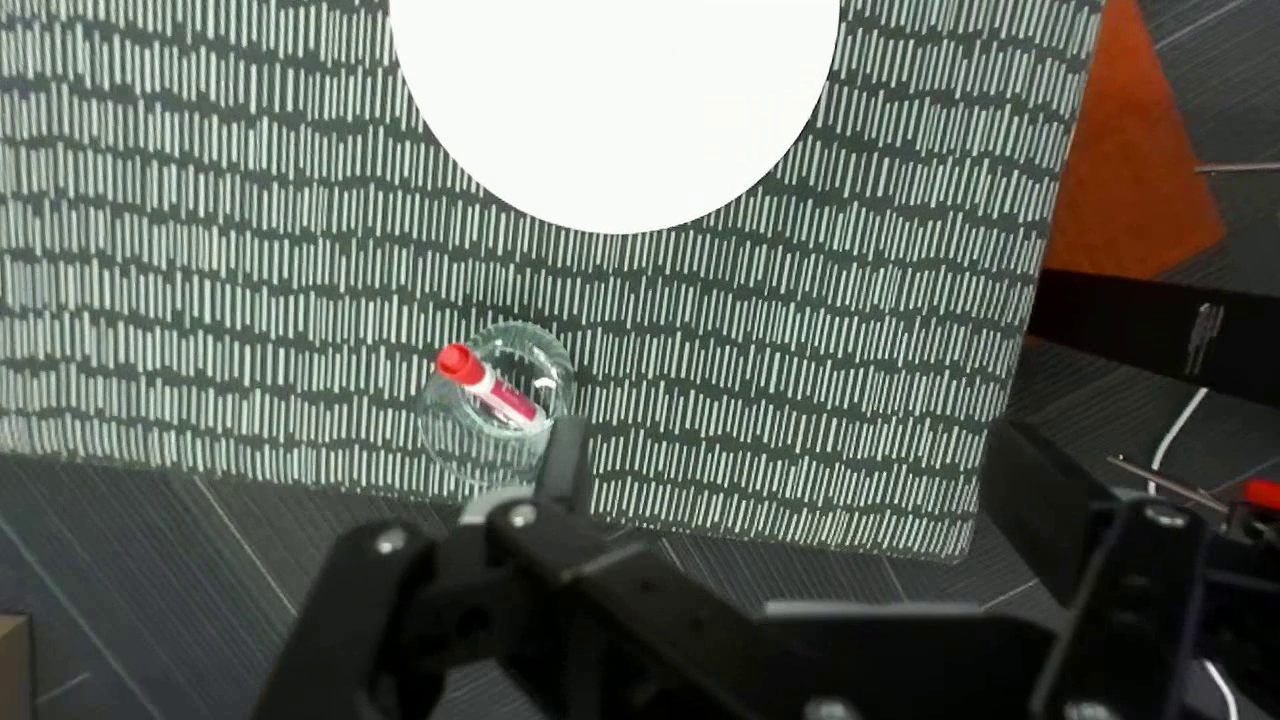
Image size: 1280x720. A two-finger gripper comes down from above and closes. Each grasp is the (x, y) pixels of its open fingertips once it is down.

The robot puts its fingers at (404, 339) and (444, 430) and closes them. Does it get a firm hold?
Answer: No

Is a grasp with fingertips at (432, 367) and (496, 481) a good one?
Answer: No

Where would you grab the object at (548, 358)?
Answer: [[449, 424], [515, 318]]

